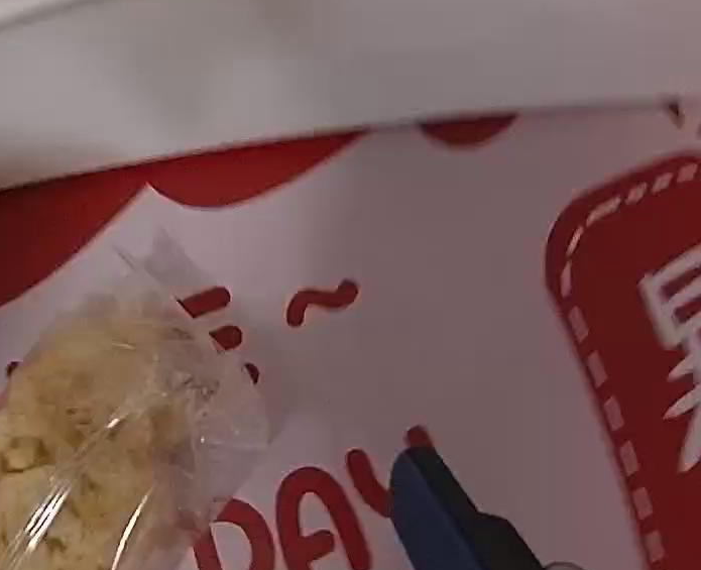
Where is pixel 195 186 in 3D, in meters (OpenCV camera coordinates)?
(-0.046, -0.030, 0.179)

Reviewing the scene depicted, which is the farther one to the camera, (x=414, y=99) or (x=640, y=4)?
(x=414, y=99)

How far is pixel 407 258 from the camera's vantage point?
0.561 feet

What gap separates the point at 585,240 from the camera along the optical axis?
171 mm

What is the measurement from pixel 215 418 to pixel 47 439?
0.041 meters

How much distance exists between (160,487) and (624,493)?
122 millimetres

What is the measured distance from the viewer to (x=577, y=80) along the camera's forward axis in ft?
0.539

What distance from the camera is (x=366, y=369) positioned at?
0.534ft

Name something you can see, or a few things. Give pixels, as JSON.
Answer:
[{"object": "crinkly clear-wrapped crumbly cake", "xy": [105, 460]}]

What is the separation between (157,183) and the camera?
18.0 cm

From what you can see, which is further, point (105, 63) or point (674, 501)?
point (674, 501)

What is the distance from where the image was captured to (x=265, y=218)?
0.575 ft

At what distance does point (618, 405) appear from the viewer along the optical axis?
6.21 inches

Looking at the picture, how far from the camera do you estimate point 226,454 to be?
156mm

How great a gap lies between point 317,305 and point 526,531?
0.275 feet

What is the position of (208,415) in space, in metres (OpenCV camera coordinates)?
(-0.033, 0.031, 0.141)

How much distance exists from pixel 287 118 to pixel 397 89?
0.104 feet
